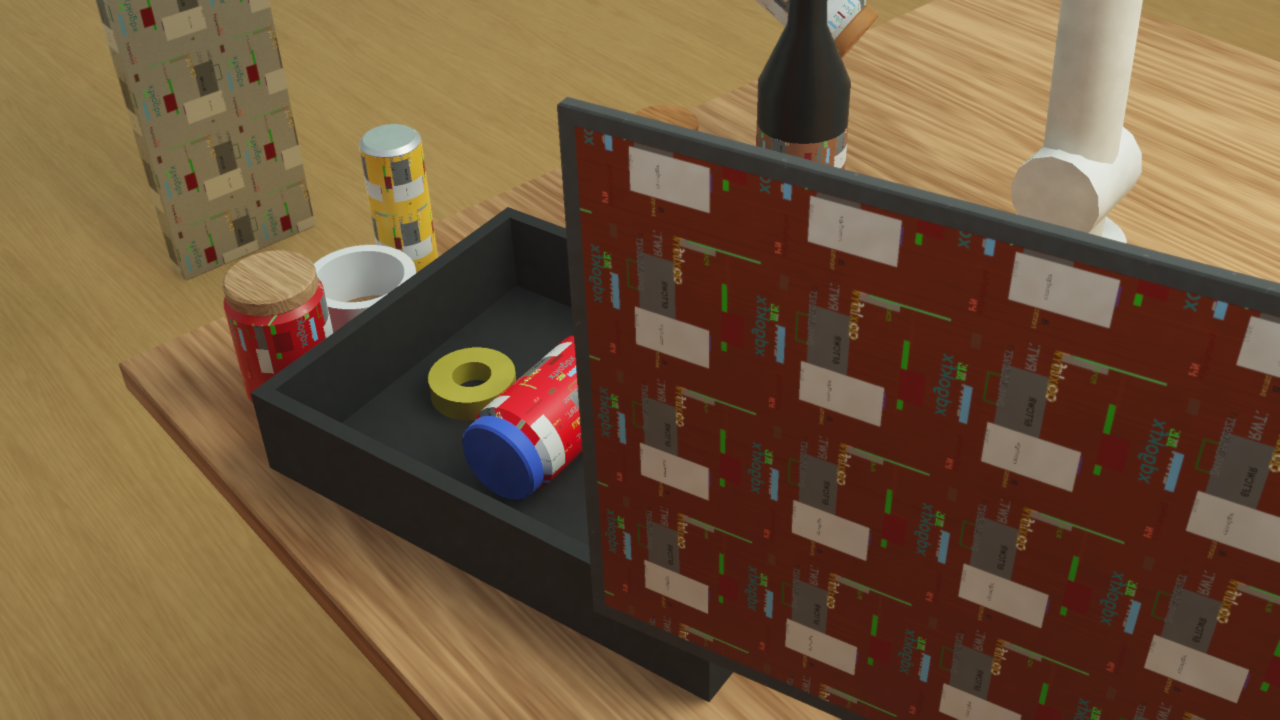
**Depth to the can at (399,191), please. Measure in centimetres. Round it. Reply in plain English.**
Looks like 120 centimeters.

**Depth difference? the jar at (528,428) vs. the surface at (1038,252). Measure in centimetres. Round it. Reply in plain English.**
Around 47 centimeters, I think.

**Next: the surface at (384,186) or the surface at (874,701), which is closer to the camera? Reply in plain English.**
The nearer one is the surface at (874,701).

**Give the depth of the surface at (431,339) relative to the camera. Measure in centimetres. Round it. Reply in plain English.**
That's 117 centimeters.

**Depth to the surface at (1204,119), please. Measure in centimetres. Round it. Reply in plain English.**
It's 145 centimeters away.

